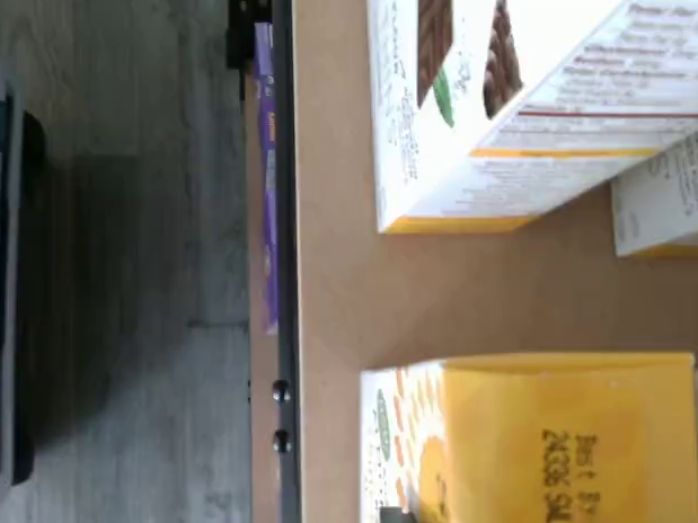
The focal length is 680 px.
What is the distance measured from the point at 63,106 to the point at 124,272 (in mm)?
257

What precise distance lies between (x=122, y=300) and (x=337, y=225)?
77.4 cm

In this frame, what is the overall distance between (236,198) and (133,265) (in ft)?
0.571

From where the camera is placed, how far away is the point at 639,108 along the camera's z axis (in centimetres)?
13.7

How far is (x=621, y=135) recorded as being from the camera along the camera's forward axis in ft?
0.500

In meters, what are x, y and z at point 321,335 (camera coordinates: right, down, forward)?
(-0.010, 0.026, 0.242)

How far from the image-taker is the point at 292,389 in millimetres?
261

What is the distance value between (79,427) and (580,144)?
900mm

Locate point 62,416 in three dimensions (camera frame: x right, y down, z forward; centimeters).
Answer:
(-38.3, 20.7, 91.6)

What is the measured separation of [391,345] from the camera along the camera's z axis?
0.246 m

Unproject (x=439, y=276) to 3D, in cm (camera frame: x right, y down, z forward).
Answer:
(3.4, 0.6, 25.3)

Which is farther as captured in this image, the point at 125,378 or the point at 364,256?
the point at 125,378

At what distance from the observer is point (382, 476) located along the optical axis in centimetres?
18.8

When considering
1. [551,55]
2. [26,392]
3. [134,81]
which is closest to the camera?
[551,55]

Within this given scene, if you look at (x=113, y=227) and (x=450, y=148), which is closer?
(x=450, y=148)

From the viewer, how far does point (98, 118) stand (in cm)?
99.7

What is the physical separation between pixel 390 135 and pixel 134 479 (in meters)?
0.826

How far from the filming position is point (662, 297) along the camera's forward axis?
0.265m

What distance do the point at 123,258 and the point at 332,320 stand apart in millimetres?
787

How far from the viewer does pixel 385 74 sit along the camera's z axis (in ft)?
0.745

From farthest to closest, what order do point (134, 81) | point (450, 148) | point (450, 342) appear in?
1. point (134, 81)
2. point (450, 342)
3. point (450, 148)

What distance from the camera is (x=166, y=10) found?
104.5 cm

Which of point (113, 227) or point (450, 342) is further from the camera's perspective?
point (113, 227)
